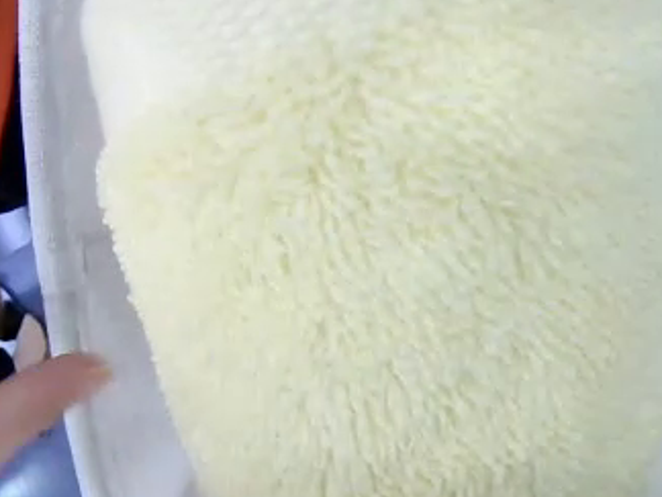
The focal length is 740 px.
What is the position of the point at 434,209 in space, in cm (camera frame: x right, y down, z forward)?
(1.1, -0.4, 7.7)

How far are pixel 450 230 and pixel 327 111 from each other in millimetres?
18

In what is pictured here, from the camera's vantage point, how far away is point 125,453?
256 mm

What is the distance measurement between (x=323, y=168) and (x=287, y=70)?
0.036 ft

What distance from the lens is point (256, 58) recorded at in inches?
3.03

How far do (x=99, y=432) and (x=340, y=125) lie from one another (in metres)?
0.205

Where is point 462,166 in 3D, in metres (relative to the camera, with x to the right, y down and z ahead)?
(0.014, -0.009, 0.076)

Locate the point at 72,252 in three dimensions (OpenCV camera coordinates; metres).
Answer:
(-0.084, 0.001, 0.231)

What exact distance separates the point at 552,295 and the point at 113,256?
0.614ft

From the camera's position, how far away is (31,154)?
0.220m

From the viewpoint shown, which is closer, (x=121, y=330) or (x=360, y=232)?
(x=360, y=232)

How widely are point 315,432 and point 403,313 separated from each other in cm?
1.8

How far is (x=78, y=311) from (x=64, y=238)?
0.025m

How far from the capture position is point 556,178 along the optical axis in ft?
0.254

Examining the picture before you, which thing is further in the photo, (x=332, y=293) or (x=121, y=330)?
(x=121, y=330)

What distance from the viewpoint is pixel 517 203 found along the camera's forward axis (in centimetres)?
7.7

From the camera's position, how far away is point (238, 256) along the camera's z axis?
82 mm

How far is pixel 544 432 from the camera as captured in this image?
8.3 centimetres

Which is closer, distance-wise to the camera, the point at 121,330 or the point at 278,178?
the point at 278,178

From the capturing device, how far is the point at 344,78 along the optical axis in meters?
0.076

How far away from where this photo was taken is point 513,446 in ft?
0.272
